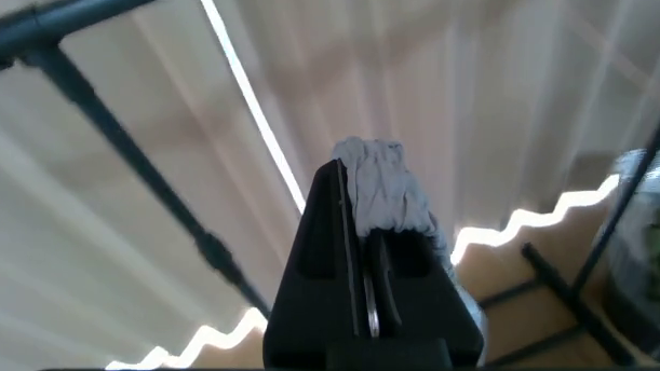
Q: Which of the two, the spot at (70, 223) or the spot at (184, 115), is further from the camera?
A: spot at (70, 223)
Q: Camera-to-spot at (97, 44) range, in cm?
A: 55.5
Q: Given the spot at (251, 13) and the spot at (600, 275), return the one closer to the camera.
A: spot at (251, 13)
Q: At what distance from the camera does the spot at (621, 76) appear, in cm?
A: 90.0
